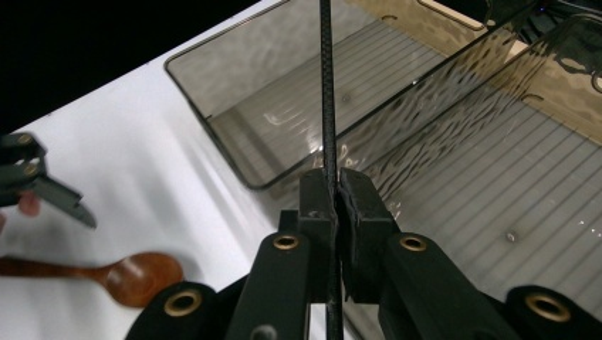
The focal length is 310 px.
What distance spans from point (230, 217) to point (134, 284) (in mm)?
84

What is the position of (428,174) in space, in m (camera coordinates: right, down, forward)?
(0.103, 0.004, 0.248)

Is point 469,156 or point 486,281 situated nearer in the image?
point 486,281

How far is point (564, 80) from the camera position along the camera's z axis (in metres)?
0.24

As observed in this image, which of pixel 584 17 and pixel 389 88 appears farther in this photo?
pixel 389 88

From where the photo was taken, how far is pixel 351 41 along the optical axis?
1.138ft

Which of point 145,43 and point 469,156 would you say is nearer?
point 469,156

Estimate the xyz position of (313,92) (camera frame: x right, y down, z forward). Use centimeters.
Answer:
(1.3, -7.9, 31.5)

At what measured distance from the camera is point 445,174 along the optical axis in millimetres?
246

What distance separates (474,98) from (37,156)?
289 mm

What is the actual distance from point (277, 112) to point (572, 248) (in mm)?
255

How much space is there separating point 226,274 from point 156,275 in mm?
50

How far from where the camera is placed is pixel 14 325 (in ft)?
0.78

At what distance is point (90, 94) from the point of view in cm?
37.2

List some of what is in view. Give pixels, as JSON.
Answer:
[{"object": "chopstick", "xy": [327, 92]}]

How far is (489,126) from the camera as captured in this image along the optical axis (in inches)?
10.38

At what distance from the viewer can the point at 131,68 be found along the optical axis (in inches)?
16.96

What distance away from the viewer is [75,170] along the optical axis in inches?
12.28
